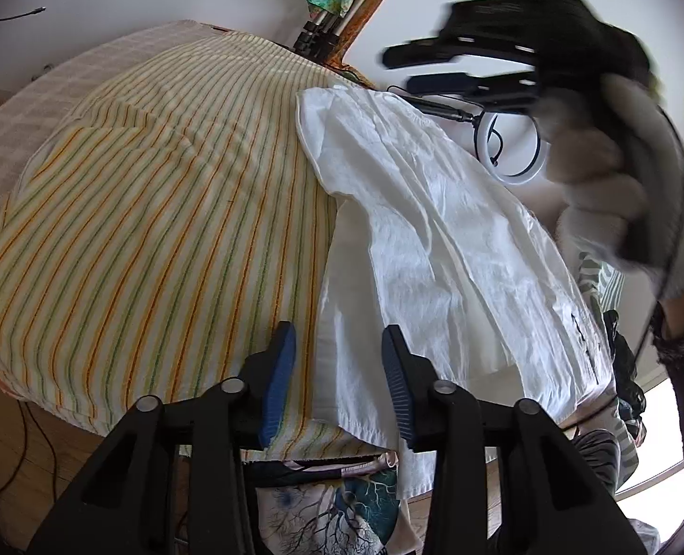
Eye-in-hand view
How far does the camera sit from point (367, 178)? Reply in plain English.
The distance between the camera and point (367, 178) comes out to 199 millimetres.

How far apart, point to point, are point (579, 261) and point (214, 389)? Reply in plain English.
A string stretched from point (579, 261) to point (214, 389) would measure 985 millimetres.

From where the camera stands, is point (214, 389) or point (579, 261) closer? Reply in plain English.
Of point (214, 389) and point (579, 261), the shallower in depth is point (214, 389).

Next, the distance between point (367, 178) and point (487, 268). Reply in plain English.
Straight-line distance, point (367, 178) to point (487, 268): 130 millimetres.

